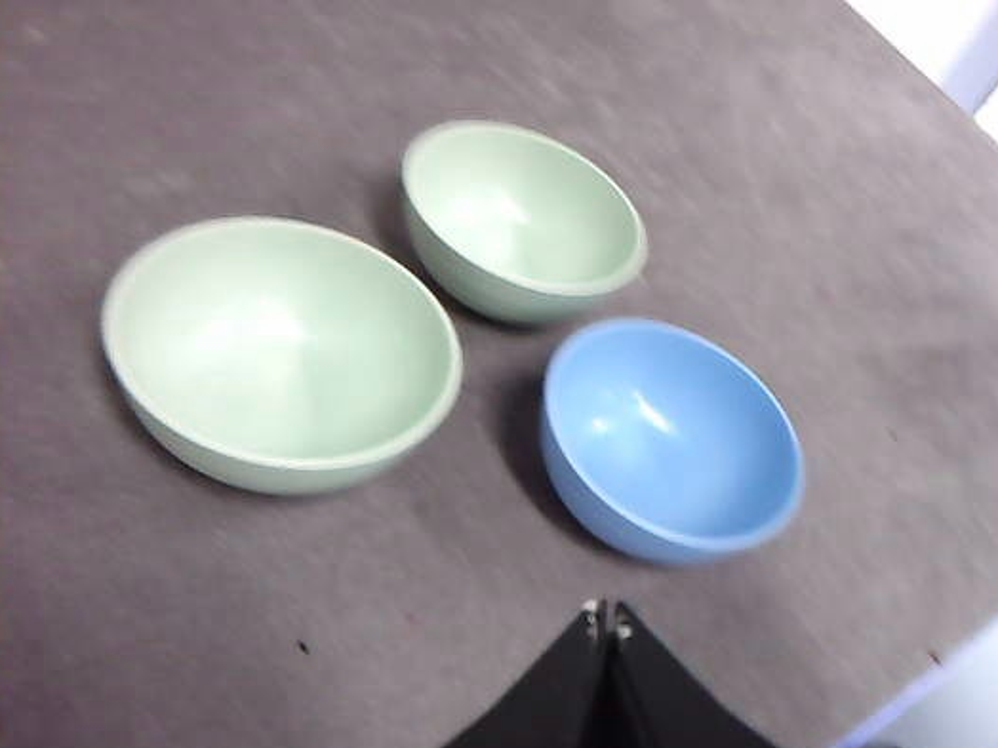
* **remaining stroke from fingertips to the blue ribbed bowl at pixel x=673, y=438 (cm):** 34.1
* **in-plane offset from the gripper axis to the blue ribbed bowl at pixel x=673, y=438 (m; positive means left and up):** [-0.038, -0.087]
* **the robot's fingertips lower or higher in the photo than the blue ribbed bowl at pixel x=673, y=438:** lower
